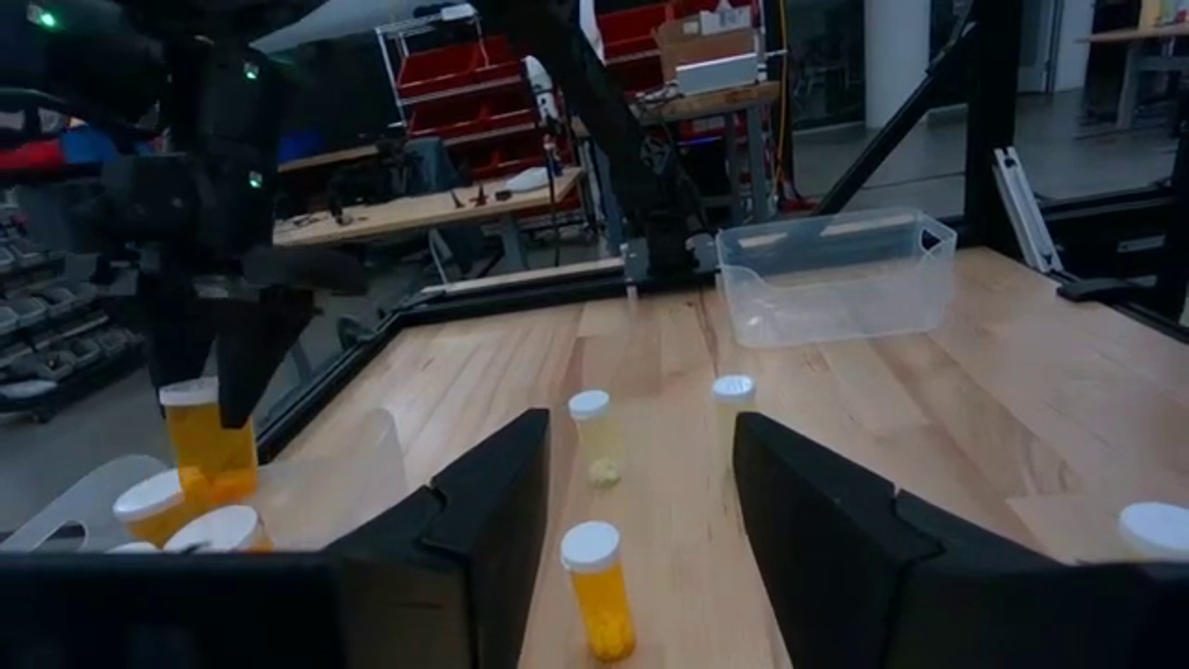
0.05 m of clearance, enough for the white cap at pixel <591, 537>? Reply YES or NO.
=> YES
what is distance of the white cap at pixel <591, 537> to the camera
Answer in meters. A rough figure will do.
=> 0.27 m
